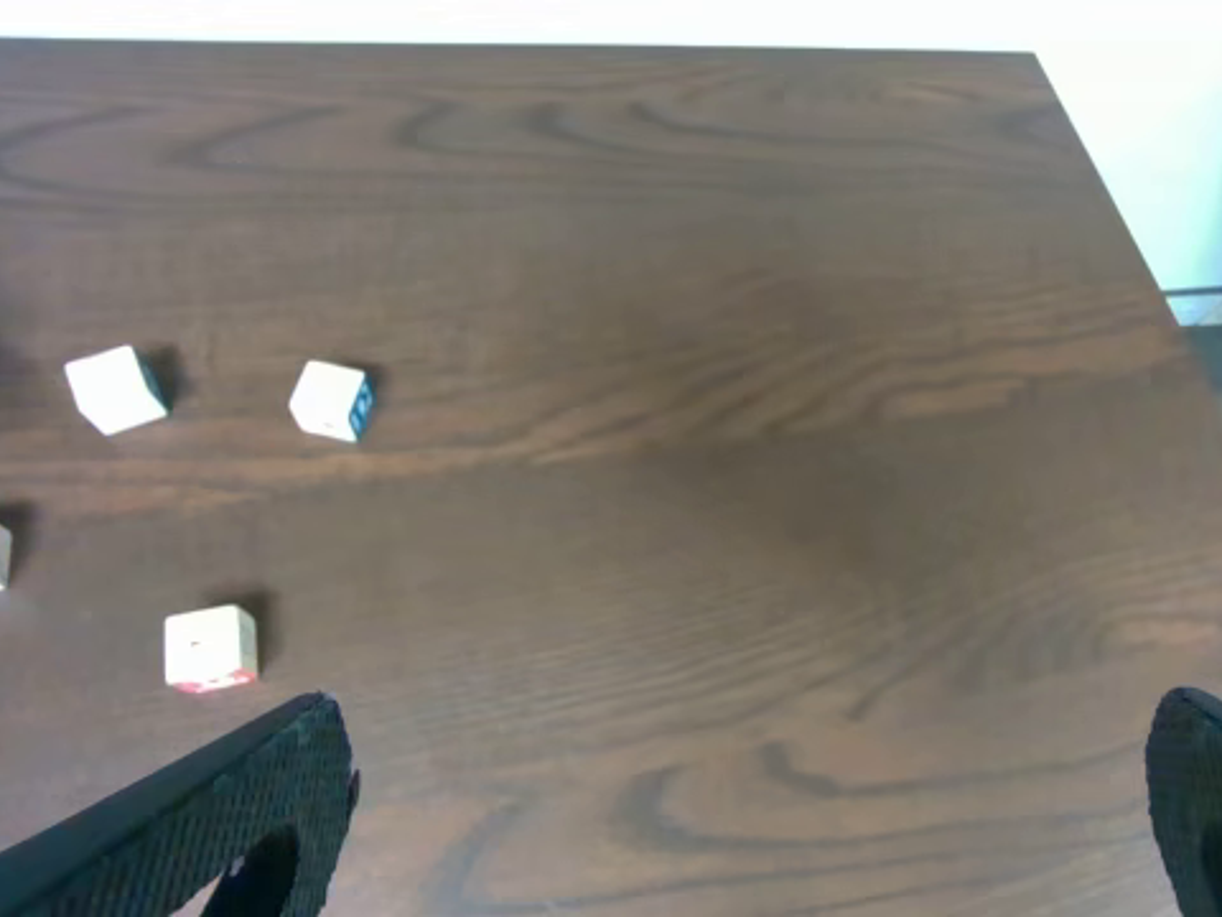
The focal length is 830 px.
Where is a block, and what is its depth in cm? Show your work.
Location: (118, 398)
Opposite edges: (103, 353), (128, 428)
Apparent size = sqrt((128 - 103)^2 + (428 - 353)^2) = 79 px
Real size: about 4.0 cm
Depth = focal length * real size / apparent size = 830 * 4.0 / 79 = 42.0 cm
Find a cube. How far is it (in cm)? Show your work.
Location: (332, 398)
Opposite edges: (324, 434), (339, 366)
Apparent size = sqrt((339 - 324)^2 + (434 - 366)^2) = 70 px
Real size: about 3.7 cm
Depth = focal length * real size / apparent size = 830 * 3.7 / 70 = 43.9 cm
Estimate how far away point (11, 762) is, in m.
0.368
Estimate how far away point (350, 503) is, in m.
0.449
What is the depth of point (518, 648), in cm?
43.4
